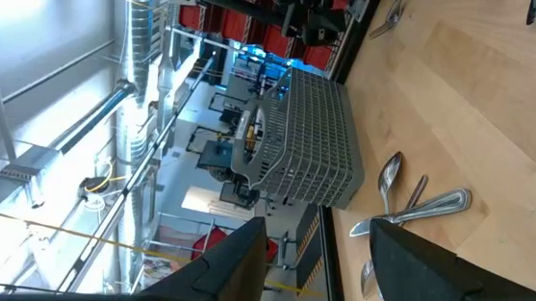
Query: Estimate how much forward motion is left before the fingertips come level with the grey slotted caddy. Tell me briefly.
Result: Estimated 38.6 centimetres.
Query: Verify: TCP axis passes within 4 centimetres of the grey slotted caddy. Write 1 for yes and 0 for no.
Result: 0
